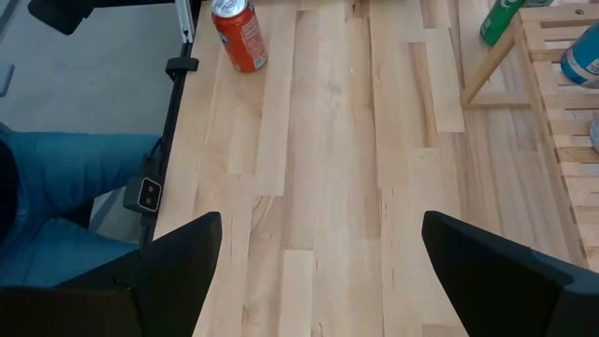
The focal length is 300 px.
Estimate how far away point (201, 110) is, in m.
0.53
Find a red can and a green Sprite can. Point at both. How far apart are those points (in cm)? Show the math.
Red can: at (234, 15), depth: about 43.3 cm
Green Sprite can: at (496, 17), depth: about 46.3 cm
Difference in the image plane: about 39.8 cm
Depth difference = 46.3 - 43.3 = 3.0 cm
Total distance = sqrt(difference in the image plane^2 + depth difference^2) = sqrt(39.8^2 + 3.0^2) = 39.9 cm
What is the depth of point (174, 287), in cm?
7.4
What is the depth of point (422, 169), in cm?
45.0
